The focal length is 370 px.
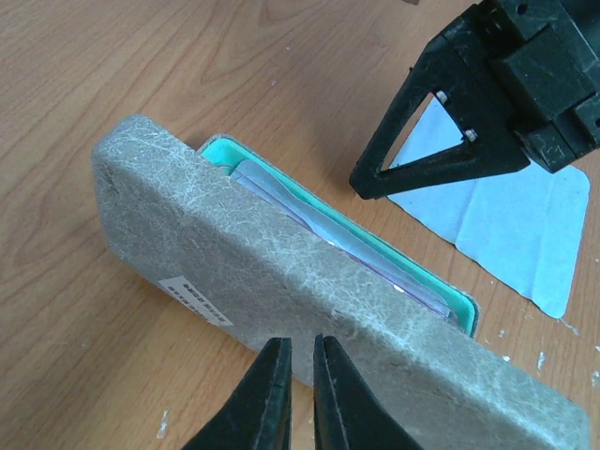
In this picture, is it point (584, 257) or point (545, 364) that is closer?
point (545, 364)

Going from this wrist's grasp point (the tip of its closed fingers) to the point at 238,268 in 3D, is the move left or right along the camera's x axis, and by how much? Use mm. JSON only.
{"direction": "left", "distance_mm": 17}

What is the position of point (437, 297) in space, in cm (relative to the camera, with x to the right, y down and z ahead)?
(7.2, 3.7, 18.8)

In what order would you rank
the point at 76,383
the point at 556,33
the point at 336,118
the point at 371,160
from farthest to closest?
the point at 336,118 > the point at 371,160 > the point at 76,383 > the point at 556,33

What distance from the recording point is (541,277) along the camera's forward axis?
0.751ft

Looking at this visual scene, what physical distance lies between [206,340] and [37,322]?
0.066 metres

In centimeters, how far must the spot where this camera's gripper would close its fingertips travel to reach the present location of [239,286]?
2.8

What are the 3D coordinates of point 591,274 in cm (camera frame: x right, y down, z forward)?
(19.8, 3.2, 24.4)

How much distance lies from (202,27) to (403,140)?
0.488 ft

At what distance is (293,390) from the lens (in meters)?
0.160

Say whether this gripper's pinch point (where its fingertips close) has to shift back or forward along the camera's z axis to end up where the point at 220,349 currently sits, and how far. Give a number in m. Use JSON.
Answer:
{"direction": "forward", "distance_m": 0.064}

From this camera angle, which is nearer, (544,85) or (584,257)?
(544,85)

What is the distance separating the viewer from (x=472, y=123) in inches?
6.05

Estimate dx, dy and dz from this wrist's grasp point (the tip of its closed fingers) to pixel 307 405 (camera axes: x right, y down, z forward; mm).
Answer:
(3, 44, 65)

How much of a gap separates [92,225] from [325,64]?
0.181m

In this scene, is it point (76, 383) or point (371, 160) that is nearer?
point (76, 383)

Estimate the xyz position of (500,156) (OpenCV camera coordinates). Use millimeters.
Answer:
(87, -30, 156)

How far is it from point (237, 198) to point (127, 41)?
0.171 metres

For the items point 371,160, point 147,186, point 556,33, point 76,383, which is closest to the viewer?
point 147,186

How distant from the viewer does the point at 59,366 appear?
139 mm

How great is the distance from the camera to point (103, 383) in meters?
0.141

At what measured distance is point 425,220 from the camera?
22.0 centimetres

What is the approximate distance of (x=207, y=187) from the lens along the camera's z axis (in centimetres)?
9.6

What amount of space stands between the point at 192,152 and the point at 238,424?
7.0cm

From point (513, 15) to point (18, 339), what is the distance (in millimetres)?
209

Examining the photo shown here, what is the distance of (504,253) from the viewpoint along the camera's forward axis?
0.228 meters

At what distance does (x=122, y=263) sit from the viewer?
0.529 feet
